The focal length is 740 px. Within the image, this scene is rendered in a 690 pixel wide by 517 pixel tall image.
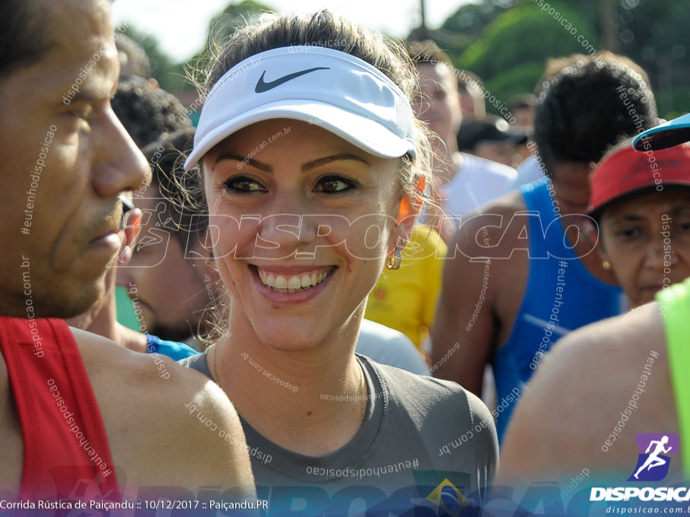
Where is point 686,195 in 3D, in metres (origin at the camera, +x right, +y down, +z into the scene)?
(1.12, -0.21, 2.43)

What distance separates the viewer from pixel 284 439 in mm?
1878

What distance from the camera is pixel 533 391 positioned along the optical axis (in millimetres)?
879

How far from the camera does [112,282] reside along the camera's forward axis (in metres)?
2.40

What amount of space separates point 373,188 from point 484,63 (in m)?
25.9

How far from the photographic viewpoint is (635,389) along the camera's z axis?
853 mm

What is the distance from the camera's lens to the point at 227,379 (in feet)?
6.42

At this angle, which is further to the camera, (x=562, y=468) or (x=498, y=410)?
(x=498, y=410)

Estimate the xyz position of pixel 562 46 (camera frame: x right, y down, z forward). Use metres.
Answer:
(7.61, -7.42, 26.04)

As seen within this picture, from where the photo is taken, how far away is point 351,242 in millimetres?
1945

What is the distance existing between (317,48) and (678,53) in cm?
3304

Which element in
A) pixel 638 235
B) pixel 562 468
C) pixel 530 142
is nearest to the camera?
pixel 562 468

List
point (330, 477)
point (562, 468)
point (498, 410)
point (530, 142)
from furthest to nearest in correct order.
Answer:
point (530, 142), point (498, 410), point (330, 477), point (562, 468)

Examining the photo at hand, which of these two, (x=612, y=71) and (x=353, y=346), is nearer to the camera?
(x=353, y=346)

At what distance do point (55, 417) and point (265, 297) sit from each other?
65cm

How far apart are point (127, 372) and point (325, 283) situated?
1.99 ft

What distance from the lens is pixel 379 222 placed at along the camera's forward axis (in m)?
2.02

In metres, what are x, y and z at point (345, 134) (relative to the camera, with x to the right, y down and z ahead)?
(0.00, -0.30, 1.80)

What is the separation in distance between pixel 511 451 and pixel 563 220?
2.09m

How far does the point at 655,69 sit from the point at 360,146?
3303cm

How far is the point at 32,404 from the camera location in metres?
1.42

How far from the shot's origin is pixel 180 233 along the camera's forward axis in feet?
9.24
